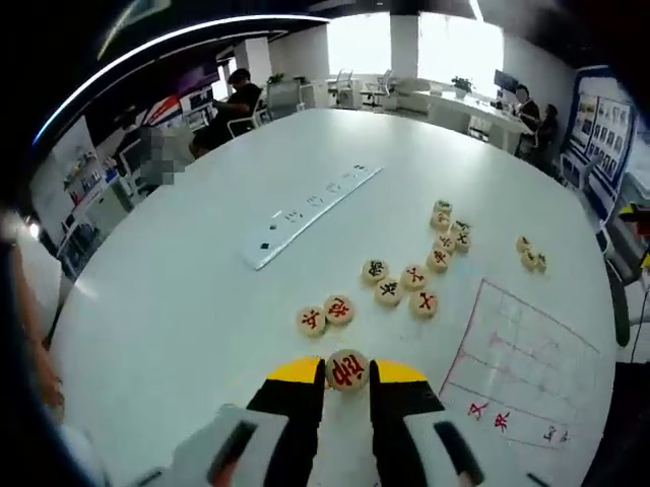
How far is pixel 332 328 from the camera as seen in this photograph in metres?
0.191

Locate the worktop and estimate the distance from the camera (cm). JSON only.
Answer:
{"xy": [183, 294], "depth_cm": 22.1}

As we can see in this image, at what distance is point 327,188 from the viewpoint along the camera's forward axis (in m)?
0.330

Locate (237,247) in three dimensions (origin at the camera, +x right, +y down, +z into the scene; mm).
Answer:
(-139, -22, 264)

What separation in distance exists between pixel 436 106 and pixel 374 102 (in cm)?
252.1

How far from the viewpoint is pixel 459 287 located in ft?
0.673

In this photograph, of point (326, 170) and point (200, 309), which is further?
point (326, 170)

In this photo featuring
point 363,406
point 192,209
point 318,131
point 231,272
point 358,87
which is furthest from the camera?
point 358,87

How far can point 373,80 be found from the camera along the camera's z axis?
3074 mm

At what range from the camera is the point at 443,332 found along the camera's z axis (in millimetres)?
178

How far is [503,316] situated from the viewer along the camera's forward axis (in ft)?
0.583

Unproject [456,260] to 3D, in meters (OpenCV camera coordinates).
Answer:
(0.137, -0.004, 0.227)

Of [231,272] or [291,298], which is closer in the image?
[291,298]

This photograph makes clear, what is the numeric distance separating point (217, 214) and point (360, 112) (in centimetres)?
69.5

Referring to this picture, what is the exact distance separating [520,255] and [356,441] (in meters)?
0.302

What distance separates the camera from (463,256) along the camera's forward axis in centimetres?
23.0

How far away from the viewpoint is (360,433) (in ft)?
0.429

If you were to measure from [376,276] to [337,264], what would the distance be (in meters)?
0.048
